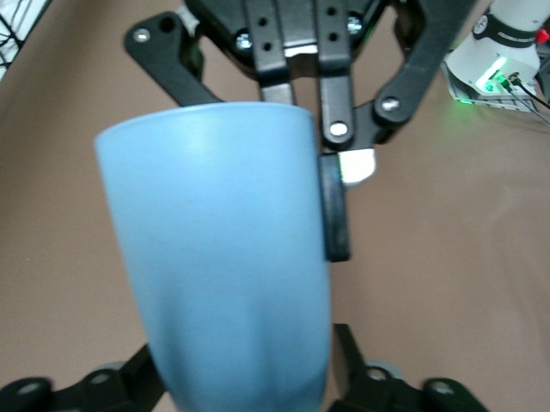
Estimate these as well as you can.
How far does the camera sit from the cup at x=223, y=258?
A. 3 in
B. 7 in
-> A
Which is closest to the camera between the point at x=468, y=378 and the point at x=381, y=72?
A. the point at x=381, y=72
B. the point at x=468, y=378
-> B
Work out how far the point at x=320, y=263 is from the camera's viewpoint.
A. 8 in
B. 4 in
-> B
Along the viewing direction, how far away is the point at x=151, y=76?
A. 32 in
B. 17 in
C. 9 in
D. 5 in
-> D
